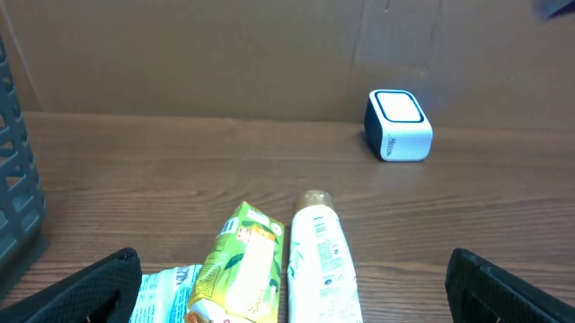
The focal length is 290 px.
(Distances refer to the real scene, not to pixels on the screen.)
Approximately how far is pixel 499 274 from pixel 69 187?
0.47 m

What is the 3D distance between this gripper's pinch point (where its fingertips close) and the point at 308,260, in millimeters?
177

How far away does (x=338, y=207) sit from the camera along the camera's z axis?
0.39 metres

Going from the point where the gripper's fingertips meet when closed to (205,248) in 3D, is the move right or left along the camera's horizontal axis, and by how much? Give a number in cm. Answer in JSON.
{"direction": "left", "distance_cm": 8.9}

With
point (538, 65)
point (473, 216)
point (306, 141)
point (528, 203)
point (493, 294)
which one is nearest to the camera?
point (493, 294)

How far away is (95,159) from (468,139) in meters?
0.69

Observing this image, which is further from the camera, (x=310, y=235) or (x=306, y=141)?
(x=306, y=141)

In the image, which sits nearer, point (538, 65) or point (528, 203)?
point (528, 203)

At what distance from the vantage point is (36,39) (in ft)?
1.78

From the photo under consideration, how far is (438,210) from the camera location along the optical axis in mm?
393

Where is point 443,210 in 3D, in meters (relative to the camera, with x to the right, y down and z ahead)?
(0.210, 0.065, 0.394)

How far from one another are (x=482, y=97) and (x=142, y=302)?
0.71m

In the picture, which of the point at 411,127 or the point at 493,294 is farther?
the point at 411,127

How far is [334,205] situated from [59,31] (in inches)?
23.37

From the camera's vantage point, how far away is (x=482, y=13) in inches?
21.21

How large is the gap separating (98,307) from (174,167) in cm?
39.0

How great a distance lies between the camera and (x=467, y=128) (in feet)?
2.13

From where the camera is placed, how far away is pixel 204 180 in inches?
16.53

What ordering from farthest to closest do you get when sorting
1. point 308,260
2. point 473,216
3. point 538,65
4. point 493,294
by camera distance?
point 538,65 > point 473,216 > point 308,260 > point 493,294

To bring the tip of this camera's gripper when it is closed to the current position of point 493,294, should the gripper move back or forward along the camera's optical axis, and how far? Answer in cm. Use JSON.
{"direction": "back", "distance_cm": 2.6}

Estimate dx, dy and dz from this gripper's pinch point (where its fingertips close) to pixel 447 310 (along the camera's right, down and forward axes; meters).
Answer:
(0.048, 0.010, -0.010)

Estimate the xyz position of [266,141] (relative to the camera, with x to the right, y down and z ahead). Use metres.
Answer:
(-0.041, -0.038, 0.538)

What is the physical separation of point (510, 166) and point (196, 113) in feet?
2.00

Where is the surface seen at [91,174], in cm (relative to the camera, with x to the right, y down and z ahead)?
(-28.3, 1.8, 41.6)

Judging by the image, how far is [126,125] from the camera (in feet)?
1.83

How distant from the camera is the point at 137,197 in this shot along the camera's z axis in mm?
377

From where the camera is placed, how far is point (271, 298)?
234mm
